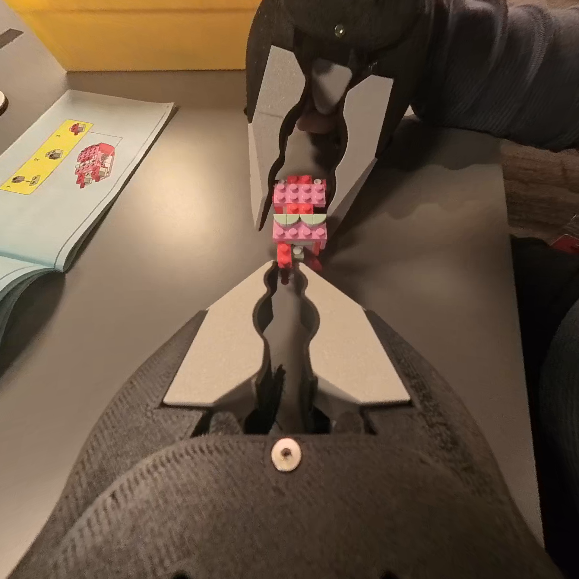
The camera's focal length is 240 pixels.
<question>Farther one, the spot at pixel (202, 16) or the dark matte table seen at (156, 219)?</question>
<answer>the spot at pixel (202, 16)</answer>
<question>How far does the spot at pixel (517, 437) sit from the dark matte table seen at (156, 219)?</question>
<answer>10.9 inches</answer>
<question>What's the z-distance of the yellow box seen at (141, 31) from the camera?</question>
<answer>9.5 inches</answer>
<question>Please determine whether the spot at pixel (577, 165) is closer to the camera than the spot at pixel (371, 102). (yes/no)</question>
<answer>no</answer>
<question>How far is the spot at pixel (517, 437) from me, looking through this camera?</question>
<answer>5.3 inches</answer>
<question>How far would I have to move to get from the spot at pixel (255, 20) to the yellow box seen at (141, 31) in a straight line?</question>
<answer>7.8 inches</answer>
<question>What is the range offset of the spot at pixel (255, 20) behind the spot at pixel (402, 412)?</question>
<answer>2.8 inches</answer>
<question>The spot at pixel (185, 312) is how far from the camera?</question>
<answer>6.4 inches</answer>
